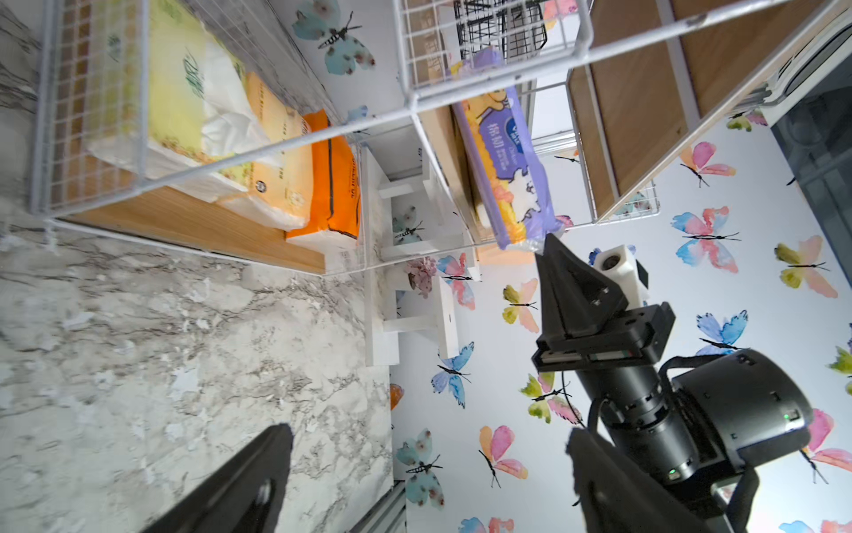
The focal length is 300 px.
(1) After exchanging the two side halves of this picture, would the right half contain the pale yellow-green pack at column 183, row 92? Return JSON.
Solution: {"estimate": "yes"}
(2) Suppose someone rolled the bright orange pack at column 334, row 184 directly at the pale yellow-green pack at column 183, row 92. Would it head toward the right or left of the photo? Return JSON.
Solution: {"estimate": "left"}
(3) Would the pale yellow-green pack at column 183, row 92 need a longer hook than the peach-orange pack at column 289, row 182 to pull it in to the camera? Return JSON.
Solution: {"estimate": "no"}
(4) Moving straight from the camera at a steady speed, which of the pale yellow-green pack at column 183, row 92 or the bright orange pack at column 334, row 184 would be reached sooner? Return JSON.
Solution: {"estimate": "the pale yellow-green pack"}
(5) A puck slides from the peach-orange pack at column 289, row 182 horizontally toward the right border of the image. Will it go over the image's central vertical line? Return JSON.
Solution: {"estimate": "yes"}
